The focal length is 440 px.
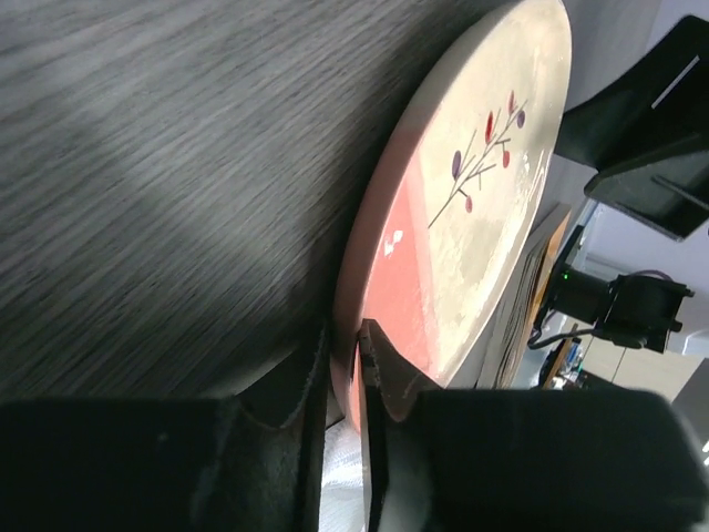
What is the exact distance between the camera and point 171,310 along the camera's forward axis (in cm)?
9.6

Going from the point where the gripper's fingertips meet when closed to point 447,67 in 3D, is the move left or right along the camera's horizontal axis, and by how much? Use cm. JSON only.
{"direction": "right", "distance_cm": 3.2}

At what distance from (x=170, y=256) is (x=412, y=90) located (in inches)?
3.72

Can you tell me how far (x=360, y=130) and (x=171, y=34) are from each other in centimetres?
6.3

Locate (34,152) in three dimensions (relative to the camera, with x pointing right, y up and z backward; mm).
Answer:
(-48, 17, -64)

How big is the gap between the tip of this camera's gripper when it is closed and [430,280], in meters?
0.066

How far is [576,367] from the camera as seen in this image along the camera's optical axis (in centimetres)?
321.3

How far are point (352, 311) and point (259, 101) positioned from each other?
68 mm

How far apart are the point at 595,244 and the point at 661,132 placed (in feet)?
2.171

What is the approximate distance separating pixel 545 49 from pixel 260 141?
15.9cm

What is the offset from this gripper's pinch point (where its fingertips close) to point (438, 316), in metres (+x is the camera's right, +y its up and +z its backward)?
(0.047, -0.007, -0.080)

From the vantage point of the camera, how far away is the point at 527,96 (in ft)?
0.677

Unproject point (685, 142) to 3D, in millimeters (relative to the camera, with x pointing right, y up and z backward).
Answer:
(177, 68, -231)

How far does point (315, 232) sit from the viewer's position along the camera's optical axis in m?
0.127

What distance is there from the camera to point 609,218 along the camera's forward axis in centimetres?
82.4

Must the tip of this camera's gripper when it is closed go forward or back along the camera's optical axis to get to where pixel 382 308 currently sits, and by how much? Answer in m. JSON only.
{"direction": "forward", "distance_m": 0.020}

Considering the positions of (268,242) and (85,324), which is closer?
(85,324)

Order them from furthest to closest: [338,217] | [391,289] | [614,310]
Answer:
[614,310]
[391,289]
[338,217]

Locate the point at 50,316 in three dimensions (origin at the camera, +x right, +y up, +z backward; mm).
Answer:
(-53, -8, -75)

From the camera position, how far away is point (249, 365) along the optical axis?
0.126m

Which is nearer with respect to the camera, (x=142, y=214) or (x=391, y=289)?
(x=142, y=214)

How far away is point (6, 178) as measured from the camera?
2.45 inches

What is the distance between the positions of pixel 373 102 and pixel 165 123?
0.067 m

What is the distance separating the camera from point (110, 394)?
3.58 inches

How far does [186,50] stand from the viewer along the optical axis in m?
0.076

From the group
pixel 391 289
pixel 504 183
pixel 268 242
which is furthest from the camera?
pixel 504 183
